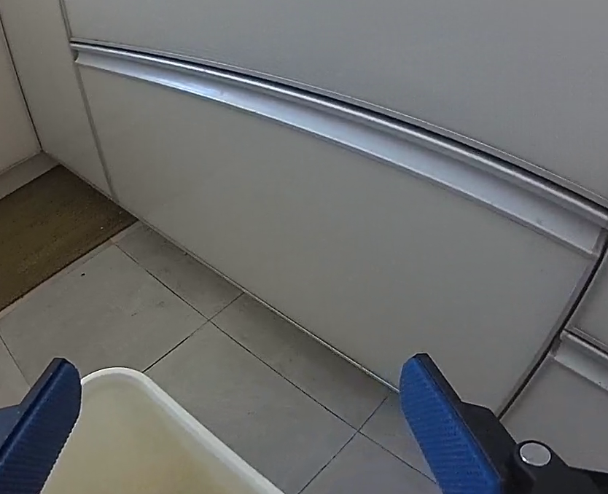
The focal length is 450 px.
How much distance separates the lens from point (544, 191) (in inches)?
10.84

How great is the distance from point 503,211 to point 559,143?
7.0 cm

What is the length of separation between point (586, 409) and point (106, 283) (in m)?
0.769

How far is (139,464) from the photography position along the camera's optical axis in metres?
0.398

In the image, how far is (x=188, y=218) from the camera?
64.4 cm

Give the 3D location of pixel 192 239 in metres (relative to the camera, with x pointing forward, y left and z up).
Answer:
(0.674, 0.169, 0.012)

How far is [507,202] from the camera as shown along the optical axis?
11.94 inches

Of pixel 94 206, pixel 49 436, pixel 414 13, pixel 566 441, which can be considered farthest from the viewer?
pixel 94 206

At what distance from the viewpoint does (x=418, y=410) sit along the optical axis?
0.103 metres

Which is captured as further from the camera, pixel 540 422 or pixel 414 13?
pixel 540 422

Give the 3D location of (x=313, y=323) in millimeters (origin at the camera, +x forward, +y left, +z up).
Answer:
(570, -13, -97)

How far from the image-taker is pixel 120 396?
1.123 ft

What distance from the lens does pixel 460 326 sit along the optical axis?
1.309ft

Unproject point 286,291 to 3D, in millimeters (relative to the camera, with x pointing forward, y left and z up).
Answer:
(573, 22, -56)

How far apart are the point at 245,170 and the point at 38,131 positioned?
76.7 cm

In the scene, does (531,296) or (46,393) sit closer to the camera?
(46,393)

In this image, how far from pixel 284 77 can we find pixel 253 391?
438 millimetres

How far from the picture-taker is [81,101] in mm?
676

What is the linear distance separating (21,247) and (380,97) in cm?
85.6

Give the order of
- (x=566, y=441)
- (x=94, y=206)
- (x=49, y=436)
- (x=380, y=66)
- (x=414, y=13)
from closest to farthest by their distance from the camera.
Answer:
(x=49, y=436)
(x=414, y=13)
(x=380, y=66)
(x=566, y=441)
(x=94, y=206)

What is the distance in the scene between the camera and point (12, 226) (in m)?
0.896

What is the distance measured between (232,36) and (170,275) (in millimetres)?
510

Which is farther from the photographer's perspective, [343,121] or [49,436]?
[343,121]
